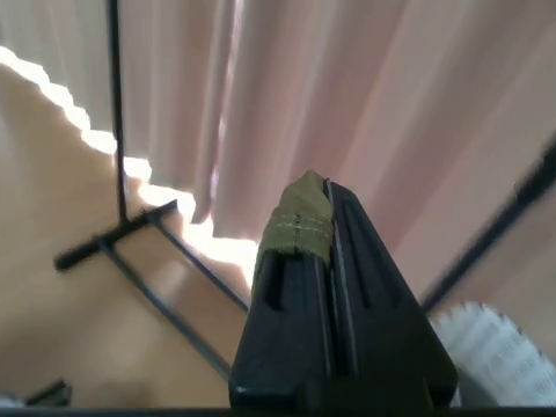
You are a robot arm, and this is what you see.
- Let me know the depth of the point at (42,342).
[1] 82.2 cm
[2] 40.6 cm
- 1
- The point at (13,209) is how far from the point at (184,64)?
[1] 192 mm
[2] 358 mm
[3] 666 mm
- 3
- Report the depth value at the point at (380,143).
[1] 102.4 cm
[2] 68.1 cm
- 2
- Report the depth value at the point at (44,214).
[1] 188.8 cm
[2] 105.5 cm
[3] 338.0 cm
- 2
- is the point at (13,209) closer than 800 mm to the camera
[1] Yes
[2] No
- 2
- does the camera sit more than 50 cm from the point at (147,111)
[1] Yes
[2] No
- 1
